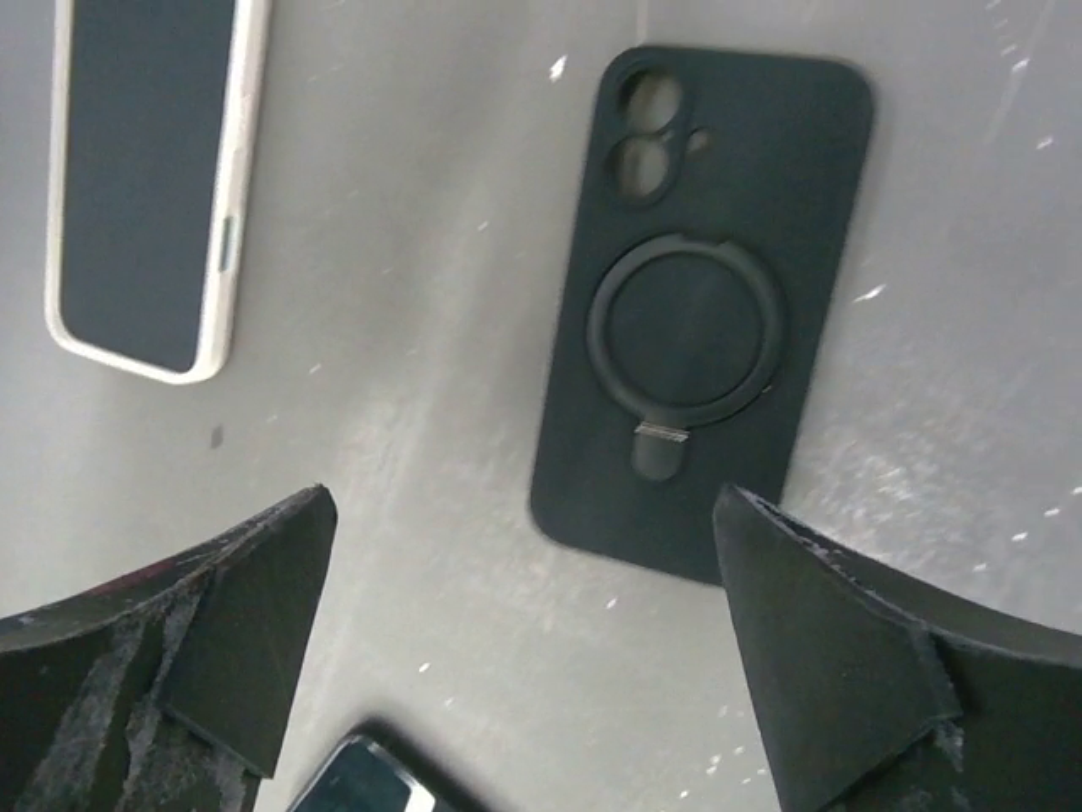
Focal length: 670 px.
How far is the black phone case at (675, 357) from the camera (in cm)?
19.4
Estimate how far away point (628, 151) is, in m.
0.191
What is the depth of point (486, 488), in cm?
22.8
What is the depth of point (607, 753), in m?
0.233
